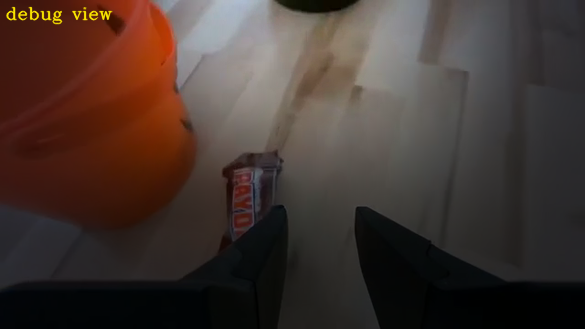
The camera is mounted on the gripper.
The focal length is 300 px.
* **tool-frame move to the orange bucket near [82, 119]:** 3.5in to the left, 1.4in up and 0.4in forward
